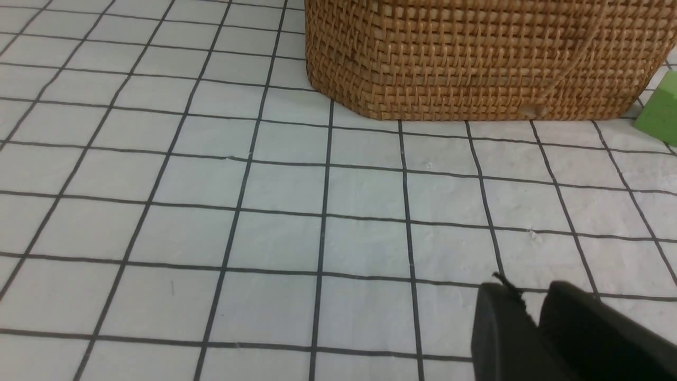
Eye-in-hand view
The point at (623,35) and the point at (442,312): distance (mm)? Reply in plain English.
roughly 216 mm
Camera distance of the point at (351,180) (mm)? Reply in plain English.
296 mm.
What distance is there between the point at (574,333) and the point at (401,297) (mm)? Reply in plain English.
I'd say 148 mm.
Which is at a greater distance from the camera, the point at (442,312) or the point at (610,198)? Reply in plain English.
the point at (610,198)
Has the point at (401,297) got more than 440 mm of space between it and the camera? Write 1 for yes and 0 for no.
0
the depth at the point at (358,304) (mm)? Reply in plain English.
It's 238 mm away.
